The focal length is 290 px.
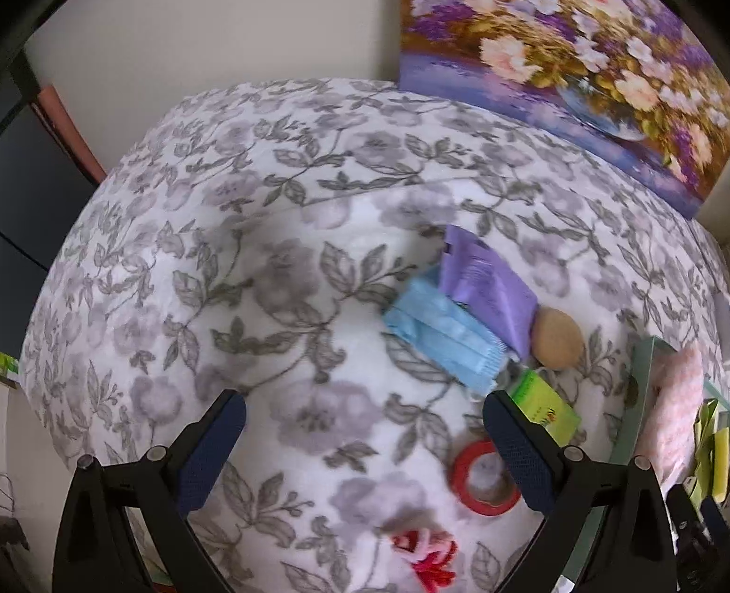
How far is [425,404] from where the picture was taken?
19.0 cm

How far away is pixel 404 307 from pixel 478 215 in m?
0.13

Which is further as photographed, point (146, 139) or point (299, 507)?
point (146, 139)

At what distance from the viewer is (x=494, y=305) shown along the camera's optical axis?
18.1 centimetres

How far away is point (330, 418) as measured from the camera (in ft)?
0.62

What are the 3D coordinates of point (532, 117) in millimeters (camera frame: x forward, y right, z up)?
(315, 246, 268)

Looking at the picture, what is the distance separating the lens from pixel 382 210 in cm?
25.3

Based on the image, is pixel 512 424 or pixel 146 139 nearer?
pixel 512 424

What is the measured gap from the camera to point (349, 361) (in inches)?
8.07

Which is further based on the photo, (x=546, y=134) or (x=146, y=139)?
(x=146, y=139)

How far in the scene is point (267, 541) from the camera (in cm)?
14.9

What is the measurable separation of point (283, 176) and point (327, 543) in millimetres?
342

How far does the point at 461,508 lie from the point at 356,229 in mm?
241

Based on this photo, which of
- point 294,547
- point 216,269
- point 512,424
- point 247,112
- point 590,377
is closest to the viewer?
point 512,424

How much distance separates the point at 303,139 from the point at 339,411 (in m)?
0.31

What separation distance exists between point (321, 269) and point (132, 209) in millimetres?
315

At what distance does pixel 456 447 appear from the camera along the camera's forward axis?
0.575ft

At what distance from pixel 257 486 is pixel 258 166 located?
32.3 cm

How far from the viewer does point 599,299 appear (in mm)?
212

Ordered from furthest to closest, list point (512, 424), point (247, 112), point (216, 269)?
point (247, 112) → point (216, 269) → point (512, 424)

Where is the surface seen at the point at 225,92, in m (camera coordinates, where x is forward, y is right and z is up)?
(0.418, -0.273, 0.408)

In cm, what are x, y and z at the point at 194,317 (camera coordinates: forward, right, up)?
(22.4, -15.0, -1.7)

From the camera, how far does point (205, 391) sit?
19.8 cm
